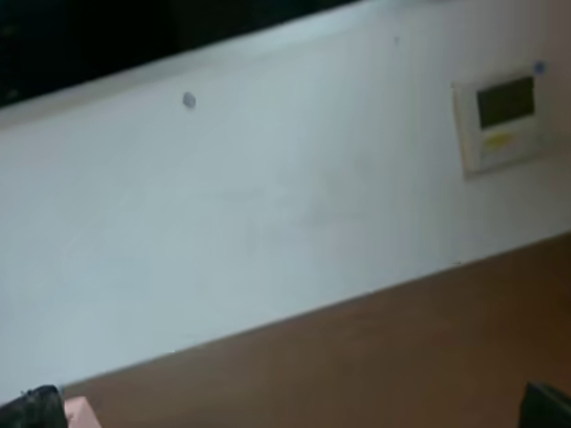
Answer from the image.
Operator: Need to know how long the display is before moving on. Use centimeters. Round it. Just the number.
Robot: 8
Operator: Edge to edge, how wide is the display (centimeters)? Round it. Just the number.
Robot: 5
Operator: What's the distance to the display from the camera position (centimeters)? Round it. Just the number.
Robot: 60
